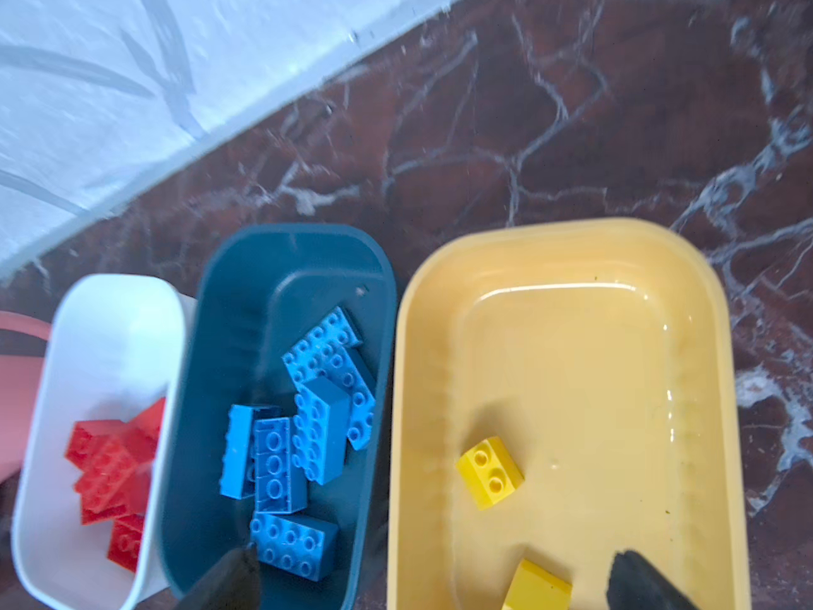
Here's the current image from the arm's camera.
Which is the closer one to the gripper tips, the blue lego seen at (323, 403) or the teal container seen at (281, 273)? Tell me briefly.

The blue lego sits closer.

Can you tell which is nearer the fingertips, the yellow tub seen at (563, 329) or the blue studded rectangular brick seen at (293, 542)? Tell me briefly.

The closer one is the yellow tub.

